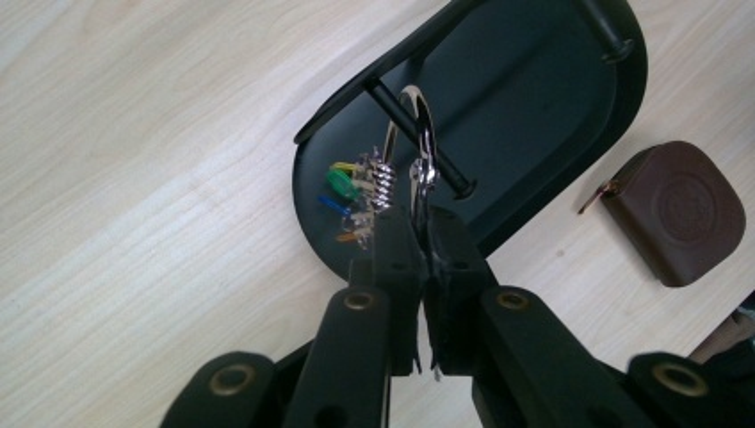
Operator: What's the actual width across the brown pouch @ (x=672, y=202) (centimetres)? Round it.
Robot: Approximately 11 centimetres.
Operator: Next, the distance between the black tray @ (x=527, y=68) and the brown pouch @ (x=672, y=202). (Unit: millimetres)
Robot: Approximately 154 millimetres.
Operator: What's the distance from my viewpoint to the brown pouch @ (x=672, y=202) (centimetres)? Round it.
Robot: Approximately 30 centimetres.
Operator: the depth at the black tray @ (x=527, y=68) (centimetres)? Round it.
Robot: Approximately 30 centimetres.
